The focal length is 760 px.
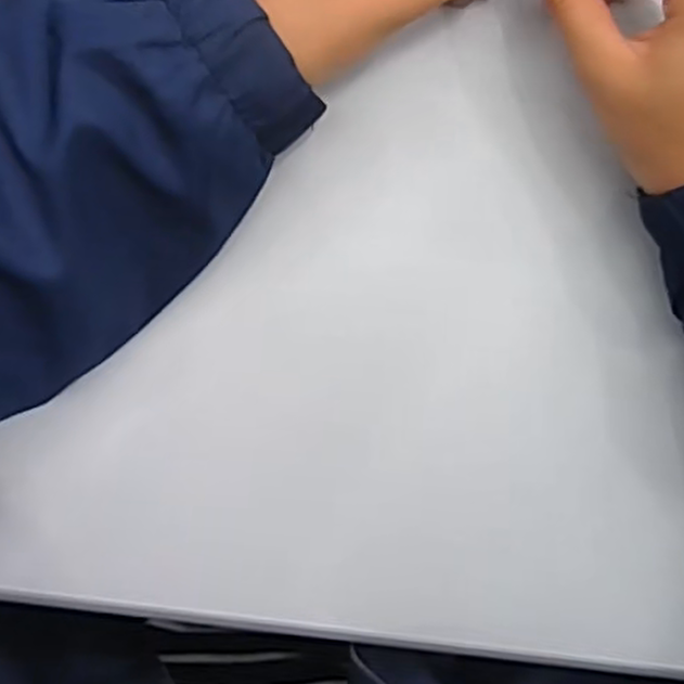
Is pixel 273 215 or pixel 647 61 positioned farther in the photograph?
pixel 273 215

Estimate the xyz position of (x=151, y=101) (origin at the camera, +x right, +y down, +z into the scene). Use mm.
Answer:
(-62, -78, 236)

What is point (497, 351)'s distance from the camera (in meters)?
0.327

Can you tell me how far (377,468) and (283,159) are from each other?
0.423 feet

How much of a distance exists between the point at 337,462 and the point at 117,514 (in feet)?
0.286

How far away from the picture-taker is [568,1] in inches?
10.19

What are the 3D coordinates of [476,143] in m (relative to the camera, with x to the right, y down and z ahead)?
(0.056, -0.084, 0.309)

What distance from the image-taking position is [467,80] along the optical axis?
303mm

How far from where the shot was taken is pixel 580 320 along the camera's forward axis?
32.7 cm

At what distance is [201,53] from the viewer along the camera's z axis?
0.766ft

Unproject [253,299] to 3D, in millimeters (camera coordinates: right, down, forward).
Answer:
(-36, -20, 313)

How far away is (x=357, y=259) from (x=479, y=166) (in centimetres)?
6.4

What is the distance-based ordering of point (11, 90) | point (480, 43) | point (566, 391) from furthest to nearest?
point (566, 391)
point (480, 43)
point (11, 90)

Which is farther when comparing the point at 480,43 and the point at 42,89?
the point at 480,43

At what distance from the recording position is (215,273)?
1.013 feet

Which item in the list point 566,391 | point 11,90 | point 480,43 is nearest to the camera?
point 11,90

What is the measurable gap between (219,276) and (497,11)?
0.524 feet

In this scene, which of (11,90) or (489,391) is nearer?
(11,90)

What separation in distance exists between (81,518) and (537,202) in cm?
22.0

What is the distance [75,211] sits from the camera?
0.243 metres

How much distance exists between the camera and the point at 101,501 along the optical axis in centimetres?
31.8

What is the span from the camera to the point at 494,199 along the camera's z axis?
31.6cm

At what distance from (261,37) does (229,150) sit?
40 mm
